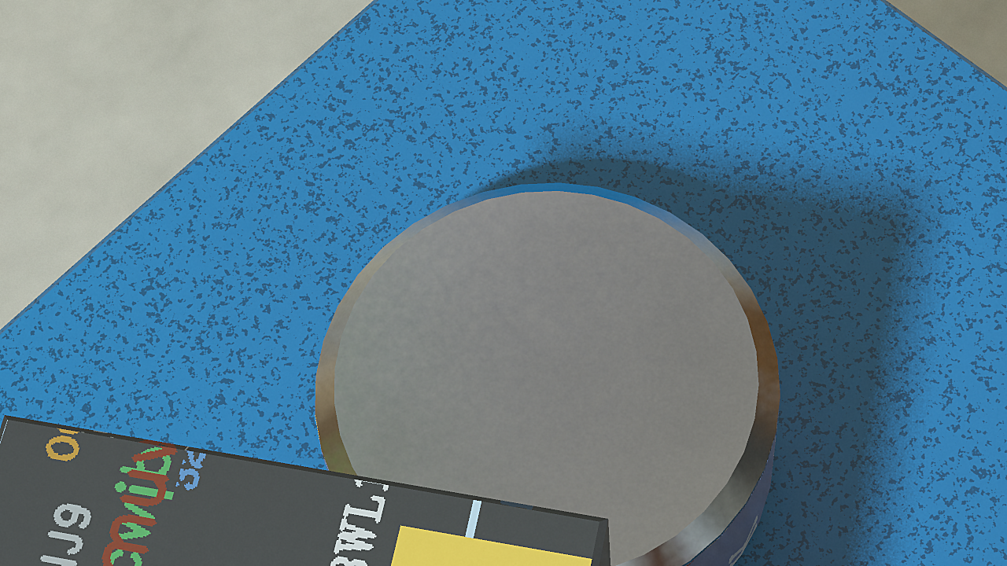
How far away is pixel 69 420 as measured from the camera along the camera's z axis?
0.470 metres

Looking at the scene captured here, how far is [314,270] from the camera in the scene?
482mm

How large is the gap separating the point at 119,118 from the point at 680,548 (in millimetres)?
1154

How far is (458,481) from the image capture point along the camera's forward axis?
42.1cm

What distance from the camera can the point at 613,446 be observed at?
42.3 centimetres

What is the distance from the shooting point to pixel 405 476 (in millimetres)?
422

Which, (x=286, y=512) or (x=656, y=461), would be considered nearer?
(x=286, y=512)

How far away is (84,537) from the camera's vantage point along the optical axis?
10.10 inches

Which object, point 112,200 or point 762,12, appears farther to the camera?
point 112,200

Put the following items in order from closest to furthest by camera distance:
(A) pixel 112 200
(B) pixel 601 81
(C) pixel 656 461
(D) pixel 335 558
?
(D) pixel 335 558, (C) pixel 656 461, (B) pixel 601 81, (A) pixel 112 200

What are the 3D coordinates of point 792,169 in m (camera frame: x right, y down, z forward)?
(0.059, -0.023, 0.486)

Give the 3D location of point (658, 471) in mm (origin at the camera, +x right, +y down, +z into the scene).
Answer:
(27, 33, 420)

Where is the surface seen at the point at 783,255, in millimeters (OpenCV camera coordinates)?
(56, -5, 477)

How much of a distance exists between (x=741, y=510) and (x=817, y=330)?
61 mm

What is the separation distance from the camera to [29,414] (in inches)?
18.54

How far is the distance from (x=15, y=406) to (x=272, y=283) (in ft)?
0.186

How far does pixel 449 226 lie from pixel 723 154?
0.237ft

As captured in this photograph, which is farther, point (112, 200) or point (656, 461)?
point (112, 200)

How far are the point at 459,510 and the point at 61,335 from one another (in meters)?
0.239

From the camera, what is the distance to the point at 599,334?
433 millimetres

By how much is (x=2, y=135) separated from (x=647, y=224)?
1139mm

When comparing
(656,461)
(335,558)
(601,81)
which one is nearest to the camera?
(335,558)

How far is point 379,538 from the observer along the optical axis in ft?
0.835
